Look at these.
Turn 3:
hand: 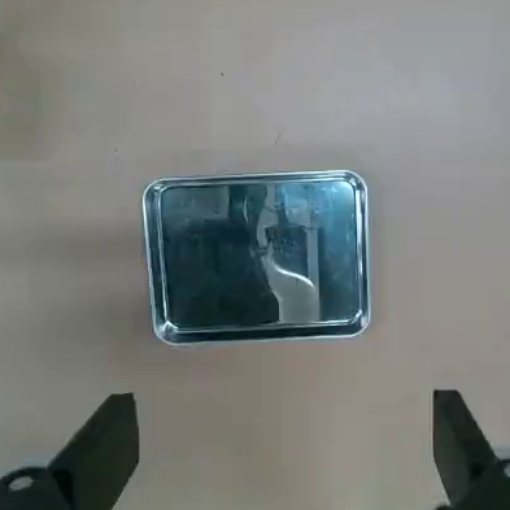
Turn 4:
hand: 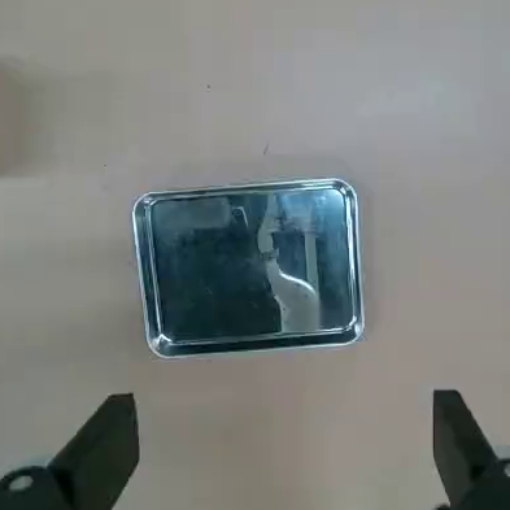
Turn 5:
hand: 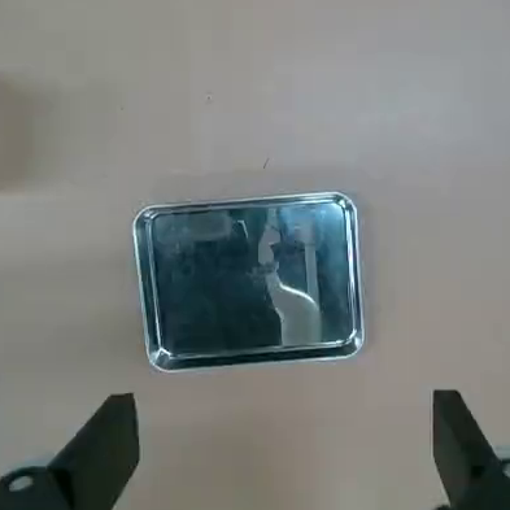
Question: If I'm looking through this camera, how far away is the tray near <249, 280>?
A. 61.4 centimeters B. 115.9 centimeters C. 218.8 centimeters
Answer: A

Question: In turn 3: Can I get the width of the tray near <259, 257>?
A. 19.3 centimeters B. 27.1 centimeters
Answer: B

